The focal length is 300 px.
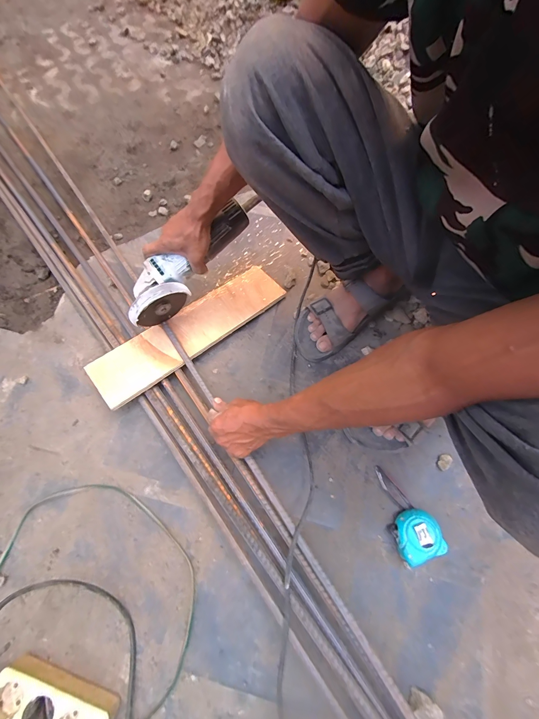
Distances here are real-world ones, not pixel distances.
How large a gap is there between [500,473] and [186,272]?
506 mm

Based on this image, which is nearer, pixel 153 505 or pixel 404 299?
pixel 153 505

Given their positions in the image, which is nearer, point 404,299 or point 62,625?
point 62,625

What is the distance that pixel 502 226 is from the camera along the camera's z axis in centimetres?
22.1

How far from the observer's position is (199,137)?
3.025 feet

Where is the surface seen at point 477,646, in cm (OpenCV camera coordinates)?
(30.0, 41.5, 43.3)

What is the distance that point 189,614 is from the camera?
446 millimetres

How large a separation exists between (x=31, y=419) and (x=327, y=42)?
689 millimetres

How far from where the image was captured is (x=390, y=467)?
1.724 ft

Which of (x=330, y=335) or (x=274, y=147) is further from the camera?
(x=330, y=335)

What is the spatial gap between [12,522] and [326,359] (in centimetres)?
60.9

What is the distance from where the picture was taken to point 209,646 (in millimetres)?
431

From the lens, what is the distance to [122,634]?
43.7cm

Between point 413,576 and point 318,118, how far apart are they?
62.8 centimetres

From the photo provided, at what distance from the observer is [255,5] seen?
99.2 centimetres

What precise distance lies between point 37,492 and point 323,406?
0.512m

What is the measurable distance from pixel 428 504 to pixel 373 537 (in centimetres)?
10.9

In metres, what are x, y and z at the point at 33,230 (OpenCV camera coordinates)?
(-0.586, -0.320, 0.745)

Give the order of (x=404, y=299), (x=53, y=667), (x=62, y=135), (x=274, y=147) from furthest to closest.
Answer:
(x=62, y=135)
(x=404, y=299)
(x=53, y=667)
(x=274, y=147)

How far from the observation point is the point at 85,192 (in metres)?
0.821

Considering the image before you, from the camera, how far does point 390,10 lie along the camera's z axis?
242mm

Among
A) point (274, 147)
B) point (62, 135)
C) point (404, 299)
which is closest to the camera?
point (274, 147)

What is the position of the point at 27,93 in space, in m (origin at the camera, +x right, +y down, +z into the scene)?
(-0.815, -0.896, 1.008)
